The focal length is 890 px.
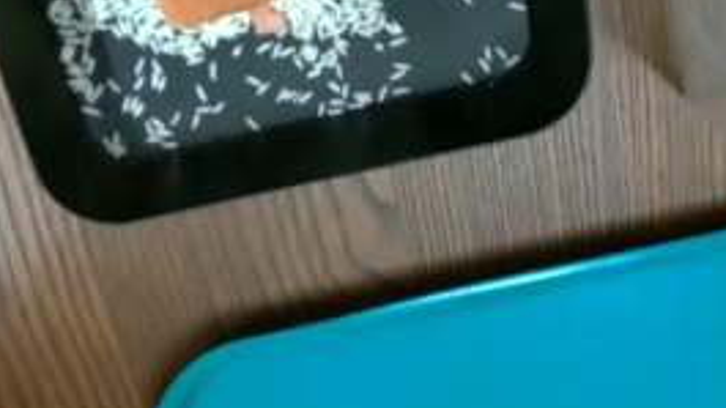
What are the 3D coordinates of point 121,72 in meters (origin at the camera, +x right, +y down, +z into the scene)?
(-0.085, -0.047, 0.316)

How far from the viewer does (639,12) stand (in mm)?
330

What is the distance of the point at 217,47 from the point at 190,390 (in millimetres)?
138

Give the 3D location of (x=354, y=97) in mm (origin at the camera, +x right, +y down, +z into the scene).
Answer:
(-3, -39, 328)

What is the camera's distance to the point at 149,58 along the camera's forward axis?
12.41 inches

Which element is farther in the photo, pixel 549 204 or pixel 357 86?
pixel 549 204

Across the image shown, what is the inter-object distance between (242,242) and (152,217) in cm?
4.2

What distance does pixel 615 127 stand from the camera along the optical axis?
346 millimetres

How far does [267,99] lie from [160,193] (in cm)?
5.1

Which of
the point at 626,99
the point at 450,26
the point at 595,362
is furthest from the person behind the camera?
the point at 595,362

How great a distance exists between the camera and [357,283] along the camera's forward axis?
0.36m

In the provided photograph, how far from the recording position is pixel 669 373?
0.39 meters

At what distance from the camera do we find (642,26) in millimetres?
333

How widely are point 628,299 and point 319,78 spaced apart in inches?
6.35

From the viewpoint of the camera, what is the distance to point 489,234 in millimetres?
358

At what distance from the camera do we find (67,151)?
1.047 ft

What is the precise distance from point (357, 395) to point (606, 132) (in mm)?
149

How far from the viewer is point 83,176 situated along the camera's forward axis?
321 mm

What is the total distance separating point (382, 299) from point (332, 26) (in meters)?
0.11

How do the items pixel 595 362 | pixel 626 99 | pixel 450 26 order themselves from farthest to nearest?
pixel 595 362, pixel 626 99, pixel 450 26

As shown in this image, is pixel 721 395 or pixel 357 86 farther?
pixel 721 395

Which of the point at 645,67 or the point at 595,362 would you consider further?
the point at 595,362

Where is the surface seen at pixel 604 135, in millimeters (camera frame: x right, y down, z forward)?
(94, -27, 347)
